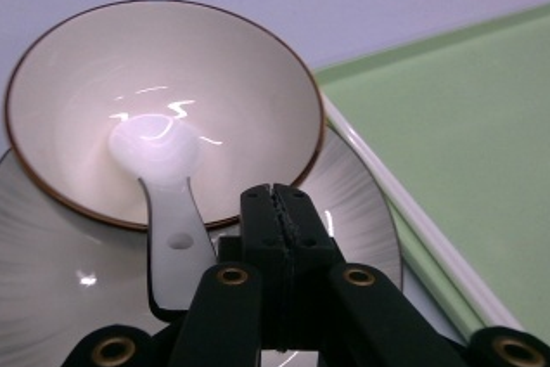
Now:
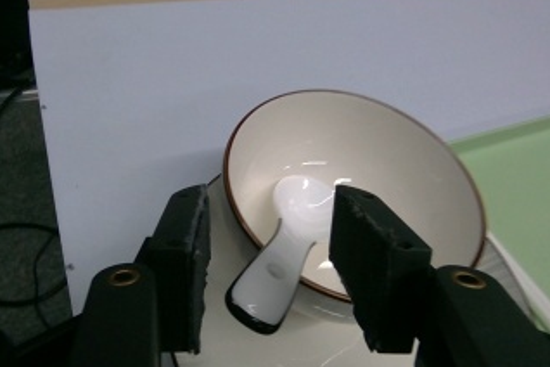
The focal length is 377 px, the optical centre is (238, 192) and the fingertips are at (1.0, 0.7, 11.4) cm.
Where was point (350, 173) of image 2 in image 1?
[191, 94]
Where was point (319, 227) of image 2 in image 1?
[176, 160]
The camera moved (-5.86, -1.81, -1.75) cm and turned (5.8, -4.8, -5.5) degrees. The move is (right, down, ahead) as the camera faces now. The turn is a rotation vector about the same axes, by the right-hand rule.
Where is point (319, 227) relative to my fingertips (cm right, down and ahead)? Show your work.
In image 1: (176, 160)
Lens distortion: small
Without the rotation = (176, 160) rotated by (-5.8, 4.8, 5.5) degrees = (210, 194)
Shift in x = 210 − 319 = -109 px
Pixels from centre = 210 − 238 = -28 px
Depth = (focal length × move right − pixels from centre × move ahead) / shift = (377 × (-5.86) − (-28) × (-1.75)) / (-109) = (-2209.22 − 49) / (-109) = -2258.22 / (-109) = 20.7 cm
Right of the camera = (x − centre x) × depth / focal length = (319 − 238) × 20.7 / 377 = 4.4 cm
Down from the camera = (y − centre y) × depth / focal length = (227 − 192) × 20.7 / 377 = 1.9 cm
Offset = (right, down, depth) − fingertips = (4.4, 1.9, 20.7) − (1.0, 0.7, 11.4) = (3.4, 1.2, 9.3) cm
Would closing now pinch that exact spot? no
